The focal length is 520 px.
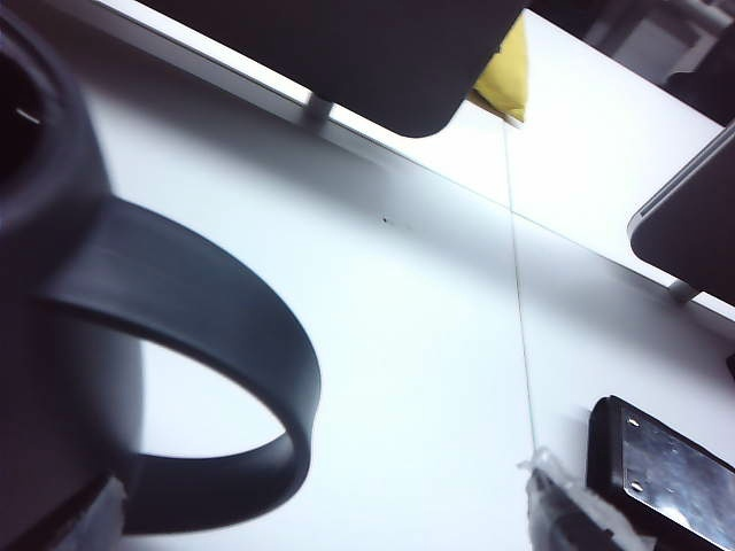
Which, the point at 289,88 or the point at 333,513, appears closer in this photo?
the point at 333,513

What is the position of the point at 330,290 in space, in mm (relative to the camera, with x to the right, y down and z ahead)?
(-28, 11, 329)

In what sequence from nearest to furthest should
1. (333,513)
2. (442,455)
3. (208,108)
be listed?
(333,513) < (442,455) < (208,108)

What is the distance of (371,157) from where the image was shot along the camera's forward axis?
453 mm

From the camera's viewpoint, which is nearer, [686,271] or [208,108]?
[208,108]

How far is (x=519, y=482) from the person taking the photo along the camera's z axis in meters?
0.30

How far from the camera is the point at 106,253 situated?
0.10 metres

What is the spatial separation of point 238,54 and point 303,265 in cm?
23.7

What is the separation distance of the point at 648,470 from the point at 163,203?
0.33 meters

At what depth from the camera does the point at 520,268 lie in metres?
0.44

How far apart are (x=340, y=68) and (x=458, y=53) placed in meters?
0.09

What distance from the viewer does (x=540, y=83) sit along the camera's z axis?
2.569ft

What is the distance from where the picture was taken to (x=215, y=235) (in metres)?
0.32

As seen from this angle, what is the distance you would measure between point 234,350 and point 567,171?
588mm

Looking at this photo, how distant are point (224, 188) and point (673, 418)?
1.218ft

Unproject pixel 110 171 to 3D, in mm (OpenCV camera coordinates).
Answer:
(-158, -61, 315)

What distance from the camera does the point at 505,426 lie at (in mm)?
319

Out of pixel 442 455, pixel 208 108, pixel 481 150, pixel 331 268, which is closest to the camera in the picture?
pixel 442 455

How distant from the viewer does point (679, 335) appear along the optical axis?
19.19 inches

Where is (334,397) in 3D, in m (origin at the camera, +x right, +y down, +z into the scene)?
(-0.021, 0.066, 0.279)

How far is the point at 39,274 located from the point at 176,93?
1.118ft

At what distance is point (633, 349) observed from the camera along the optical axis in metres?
0.44

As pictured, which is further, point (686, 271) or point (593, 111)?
point (593, 111)
